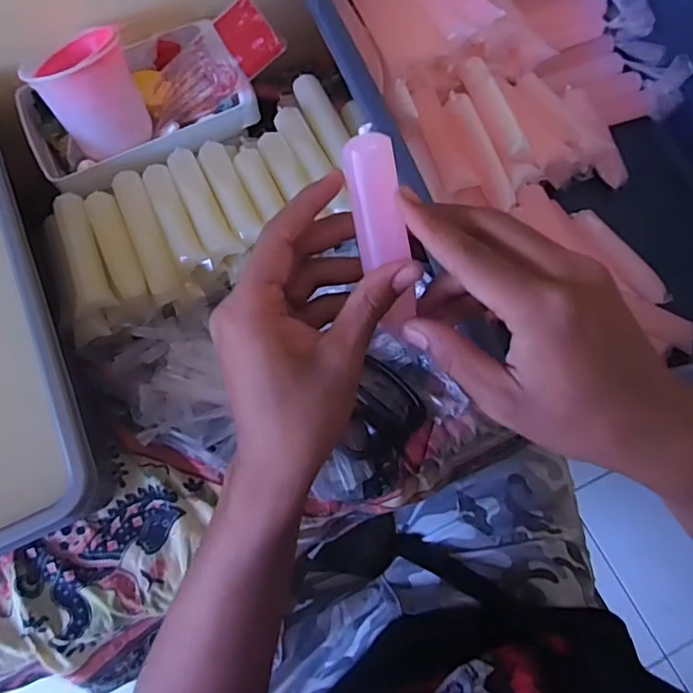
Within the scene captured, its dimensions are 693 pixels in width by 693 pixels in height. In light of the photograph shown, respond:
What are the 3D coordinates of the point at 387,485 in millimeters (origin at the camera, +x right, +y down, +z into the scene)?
(34, 117, 490)

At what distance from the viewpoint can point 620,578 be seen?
1064mm

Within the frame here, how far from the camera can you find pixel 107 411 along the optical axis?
49.8 cm

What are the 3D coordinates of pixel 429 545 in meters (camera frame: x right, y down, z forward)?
(0.083, 0.200, 0.587)

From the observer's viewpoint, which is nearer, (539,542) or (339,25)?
(339,25)

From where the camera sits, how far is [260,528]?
0.296m

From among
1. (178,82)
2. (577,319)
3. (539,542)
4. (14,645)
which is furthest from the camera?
(539,542)

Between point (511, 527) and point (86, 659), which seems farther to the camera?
point (511, 527)

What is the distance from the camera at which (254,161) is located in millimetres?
495

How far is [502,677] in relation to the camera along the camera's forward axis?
378 mm

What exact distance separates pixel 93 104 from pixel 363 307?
34.1cm

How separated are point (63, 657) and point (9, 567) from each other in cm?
8.2

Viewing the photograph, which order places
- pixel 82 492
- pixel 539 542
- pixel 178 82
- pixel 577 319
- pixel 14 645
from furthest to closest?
pixel 539 542
pixel 178 82
pixel 14 645
pixel 82 492
pixel 577 319

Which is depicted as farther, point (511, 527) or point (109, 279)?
point (511, 527)

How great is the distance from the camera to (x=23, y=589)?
45.5 centimetres

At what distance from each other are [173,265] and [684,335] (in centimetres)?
44.3

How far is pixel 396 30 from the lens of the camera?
0.529 m

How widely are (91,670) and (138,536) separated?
0.117 metres

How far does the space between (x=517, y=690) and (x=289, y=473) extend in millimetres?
214

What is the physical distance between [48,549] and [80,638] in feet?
0.239

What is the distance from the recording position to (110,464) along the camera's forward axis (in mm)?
486

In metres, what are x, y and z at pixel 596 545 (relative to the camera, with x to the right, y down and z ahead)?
(0.463, 0.369, 1.091)

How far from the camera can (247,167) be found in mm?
493
